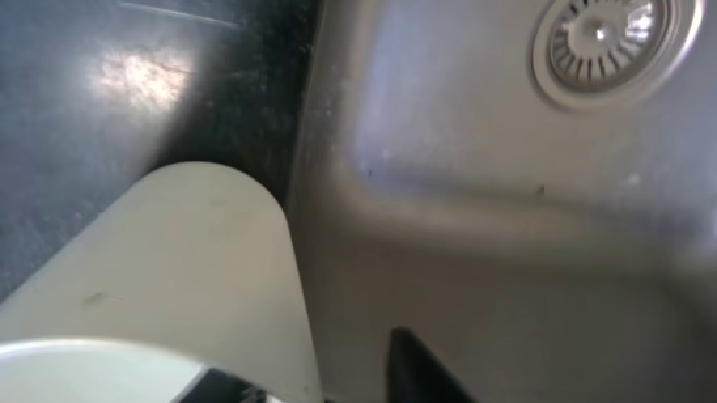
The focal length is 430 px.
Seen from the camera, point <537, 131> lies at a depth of 14.8 centimetres.
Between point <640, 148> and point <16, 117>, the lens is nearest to point <16, 117>.
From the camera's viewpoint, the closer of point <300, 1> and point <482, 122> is point <300, 1>.
